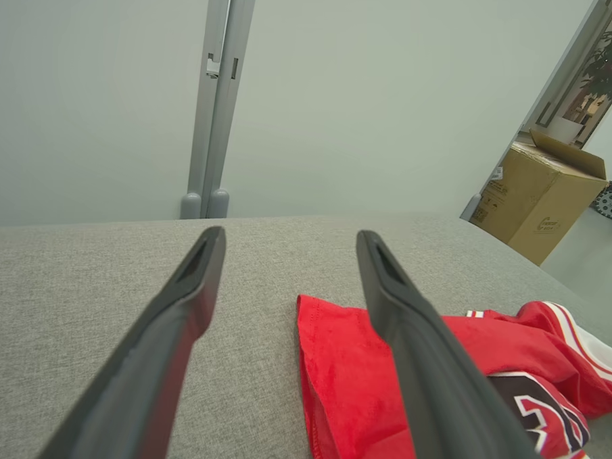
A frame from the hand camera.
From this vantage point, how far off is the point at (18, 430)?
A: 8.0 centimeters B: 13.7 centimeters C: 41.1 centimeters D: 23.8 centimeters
B
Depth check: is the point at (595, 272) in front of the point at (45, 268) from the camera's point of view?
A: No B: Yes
A
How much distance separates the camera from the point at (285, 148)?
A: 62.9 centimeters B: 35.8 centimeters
A
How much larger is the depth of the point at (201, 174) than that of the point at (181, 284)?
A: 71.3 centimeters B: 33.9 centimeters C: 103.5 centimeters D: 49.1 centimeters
D
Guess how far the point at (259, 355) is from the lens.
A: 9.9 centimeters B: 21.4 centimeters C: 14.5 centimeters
B
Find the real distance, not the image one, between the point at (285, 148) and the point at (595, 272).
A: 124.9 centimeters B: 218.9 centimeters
B
